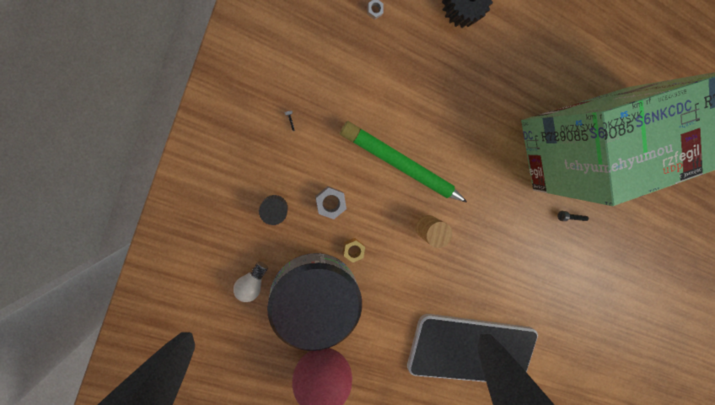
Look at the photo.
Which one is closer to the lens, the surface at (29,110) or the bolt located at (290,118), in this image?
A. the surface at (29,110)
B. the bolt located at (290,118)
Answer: B
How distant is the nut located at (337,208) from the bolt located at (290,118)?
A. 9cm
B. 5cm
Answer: A
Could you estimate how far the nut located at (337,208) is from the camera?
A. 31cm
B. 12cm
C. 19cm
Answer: A
